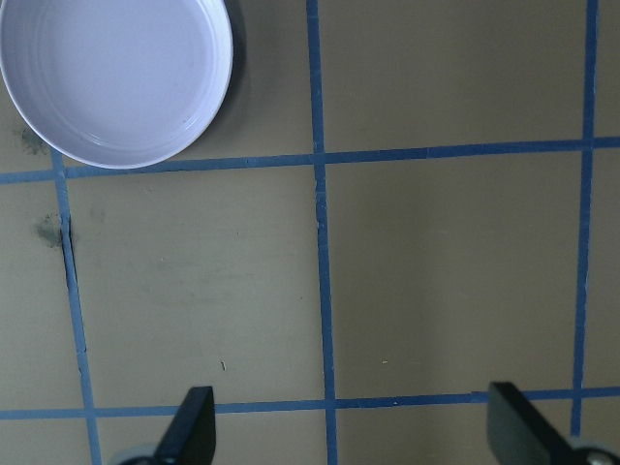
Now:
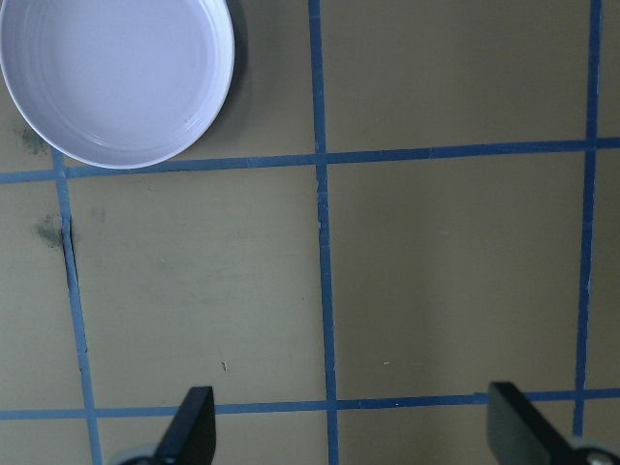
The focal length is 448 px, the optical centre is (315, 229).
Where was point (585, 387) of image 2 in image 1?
[583, 386]
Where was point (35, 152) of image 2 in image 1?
[34, 152]
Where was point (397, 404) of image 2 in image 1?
[396, 403]
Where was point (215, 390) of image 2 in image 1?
[215, 390]
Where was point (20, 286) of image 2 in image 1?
[20, 286]
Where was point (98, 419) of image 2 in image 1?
[97, 419]
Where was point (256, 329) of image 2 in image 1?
[255, 329]
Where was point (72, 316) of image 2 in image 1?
[71, 316]
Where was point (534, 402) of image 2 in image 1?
[533, 401]
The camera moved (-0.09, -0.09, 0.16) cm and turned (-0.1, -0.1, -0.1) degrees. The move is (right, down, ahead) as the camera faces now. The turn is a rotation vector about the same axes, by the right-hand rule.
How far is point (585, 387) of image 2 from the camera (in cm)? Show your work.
In image 1: (583, 386)
Lens distortion: small
Corrected for the turn = (583, 386) rotated by (0.1, 0.1, 0.1) degrees = (584, 386)
Disparity in x = 584 − 585 = -1 px, too small to triangulate
Estimated depth ≈ 43.0 cm
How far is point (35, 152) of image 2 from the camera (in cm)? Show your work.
In image 1: (34, 152)
Lens distortion: small
Corrected for the turn = (34, 152) rotated by (0.1, 0.1, 0.1) degrees = (35, 151)
Disparity in y = 151 − 152 = -1 px, too small to triangulate
Estimated depth ≈ 40.9 cm
